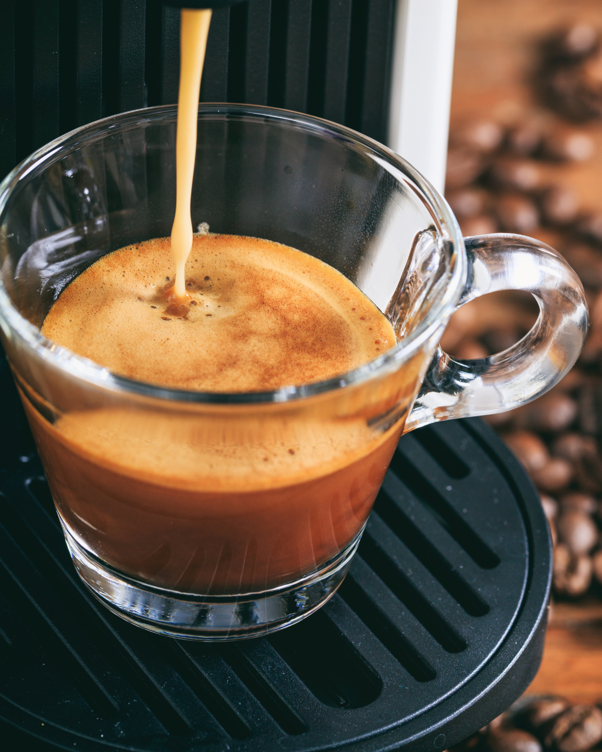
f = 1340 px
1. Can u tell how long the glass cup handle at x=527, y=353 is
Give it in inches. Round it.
around 1 inch
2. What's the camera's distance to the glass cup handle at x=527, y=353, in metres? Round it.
around 0.18 metres
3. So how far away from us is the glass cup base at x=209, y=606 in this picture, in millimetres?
around 170 millimetres
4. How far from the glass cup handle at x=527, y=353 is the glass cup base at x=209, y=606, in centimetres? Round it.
around 5 centimetres
